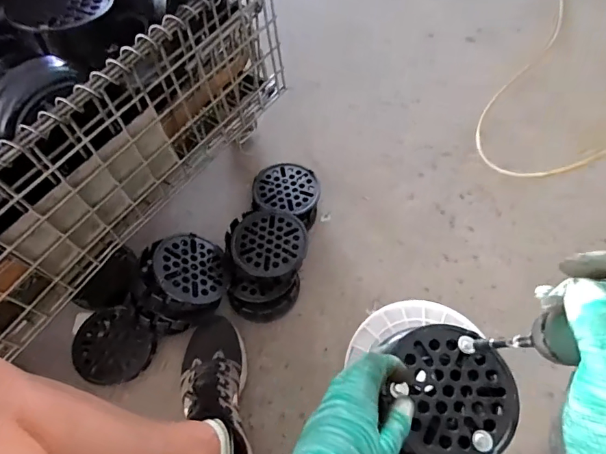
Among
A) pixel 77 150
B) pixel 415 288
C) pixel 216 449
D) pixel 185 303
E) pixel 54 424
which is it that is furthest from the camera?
pixel 415 288

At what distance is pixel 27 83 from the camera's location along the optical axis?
473 millimetres

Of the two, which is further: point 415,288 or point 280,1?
point 280,1

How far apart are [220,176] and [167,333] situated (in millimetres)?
344

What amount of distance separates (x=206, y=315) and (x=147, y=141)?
0.32m

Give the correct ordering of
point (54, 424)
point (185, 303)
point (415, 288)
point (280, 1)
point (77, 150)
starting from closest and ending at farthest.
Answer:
1. point (54, 424)
2. point (77, 150)
3. point (185, 303)
4. point (415, 288)
5. point (280, 1)

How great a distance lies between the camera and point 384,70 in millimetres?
1056

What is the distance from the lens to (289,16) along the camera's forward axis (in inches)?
40.73

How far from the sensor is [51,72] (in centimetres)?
49.4

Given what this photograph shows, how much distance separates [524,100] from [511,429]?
75.7 centimetres

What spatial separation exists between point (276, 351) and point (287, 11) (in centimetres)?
80.9

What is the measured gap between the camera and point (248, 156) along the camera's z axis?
90.5cm

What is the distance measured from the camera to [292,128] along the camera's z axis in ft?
3.02

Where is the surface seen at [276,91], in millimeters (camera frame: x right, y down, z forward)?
(-50, -258, 794)

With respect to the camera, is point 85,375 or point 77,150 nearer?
point 77,150

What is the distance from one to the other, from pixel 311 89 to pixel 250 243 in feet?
1.48

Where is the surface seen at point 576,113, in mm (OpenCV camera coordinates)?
(589, -244, 898)

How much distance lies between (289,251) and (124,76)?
36.5 cm

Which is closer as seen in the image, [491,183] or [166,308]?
[166,308]

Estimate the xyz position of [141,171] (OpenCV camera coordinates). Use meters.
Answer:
(-0.235, -0.080, 0.606)

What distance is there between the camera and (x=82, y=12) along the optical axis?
542mm

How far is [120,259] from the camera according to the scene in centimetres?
79.3

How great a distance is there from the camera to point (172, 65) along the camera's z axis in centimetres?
56.4
